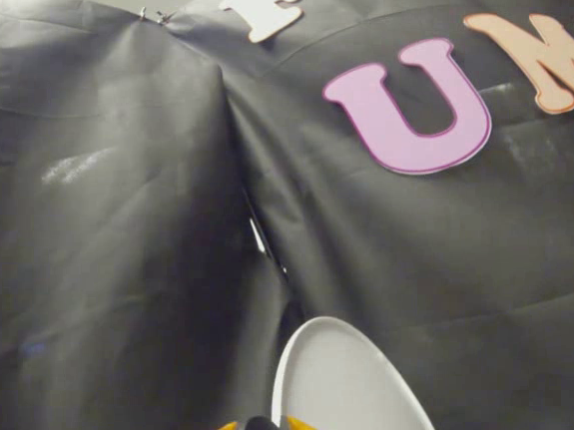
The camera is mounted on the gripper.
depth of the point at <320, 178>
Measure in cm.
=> 64.2 centimeters.
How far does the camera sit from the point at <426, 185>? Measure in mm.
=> 551 millimeters.
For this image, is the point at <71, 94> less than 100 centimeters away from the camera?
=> Yes.
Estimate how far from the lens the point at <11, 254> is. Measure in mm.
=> 306 millimeters.
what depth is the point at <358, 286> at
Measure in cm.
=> 57.9 centimeters.
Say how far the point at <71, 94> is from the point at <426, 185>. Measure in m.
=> 0.722 meters.
